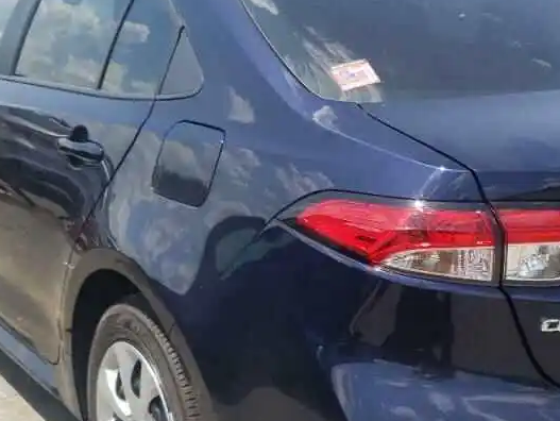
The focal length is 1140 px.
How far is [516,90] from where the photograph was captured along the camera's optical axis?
2830mm

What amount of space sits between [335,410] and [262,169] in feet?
1.93

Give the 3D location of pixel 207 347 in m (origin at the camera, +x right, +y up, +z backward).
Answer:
(-0.17, -0.32, -2.66)

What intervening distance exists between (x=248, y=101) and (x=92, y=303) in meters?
0.87

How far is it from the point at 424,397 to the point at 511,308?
25 centimetres

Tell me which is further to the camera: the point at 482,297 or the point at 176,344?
the point at 176,344

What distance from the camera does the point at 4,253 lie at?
3.85 metres

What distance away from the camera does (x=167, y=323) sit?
2792 millimetres

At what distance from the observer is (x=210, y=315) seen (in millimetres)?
2643

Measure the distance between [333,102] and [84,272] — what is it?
3.14 ft

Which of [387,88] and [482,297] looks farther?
[387,88]

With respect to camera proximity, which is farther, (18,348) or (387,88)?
(18,348)

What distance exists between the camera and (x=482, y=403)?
7.49 ft

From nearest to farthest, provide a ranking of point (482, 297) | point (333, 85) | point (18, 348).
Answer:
point (482, 297), point (333, 85), point (18, 348)

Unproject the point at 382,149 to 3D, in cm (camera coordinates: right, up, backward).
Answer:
(22, 13, -245)

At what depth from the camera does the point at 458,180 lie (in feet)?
7.58

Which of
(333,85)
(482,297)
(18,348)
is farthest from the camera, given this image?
(18,348)

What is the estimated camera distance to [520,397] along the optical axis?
2.29 meters

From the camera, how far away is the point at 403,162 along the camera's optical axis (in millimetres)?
2388

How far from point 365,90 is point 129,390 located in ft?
3.47

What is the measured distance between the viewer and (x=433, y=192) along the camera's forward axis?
2.31 meters

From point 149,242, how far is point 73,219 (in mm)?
468

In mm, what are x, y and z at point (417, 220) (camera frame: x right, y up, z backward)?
(280, -21, -2308)
